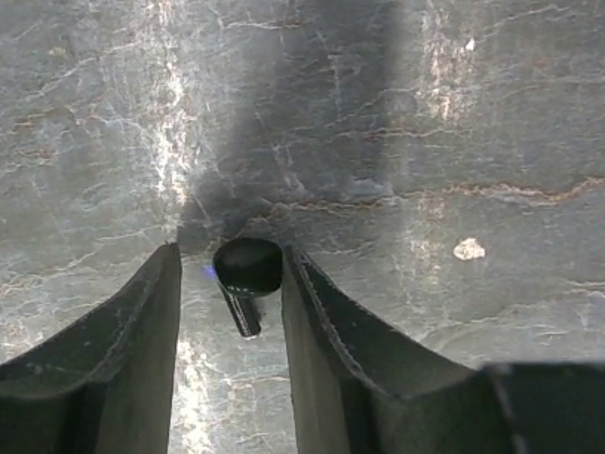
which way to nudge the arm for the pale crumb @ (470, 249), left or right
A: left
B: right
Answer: B
